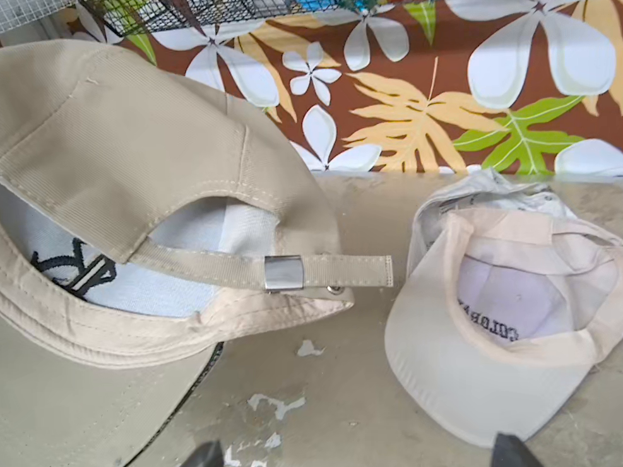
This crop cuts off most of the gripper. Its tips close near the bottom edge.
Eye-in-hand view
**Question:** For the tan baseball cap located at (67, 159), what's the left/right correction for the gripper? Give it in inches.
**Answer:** left 5.4 inches

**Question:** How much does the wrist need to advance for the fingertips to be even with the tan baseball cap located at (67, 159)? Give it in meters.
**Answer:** about 0.129 meters

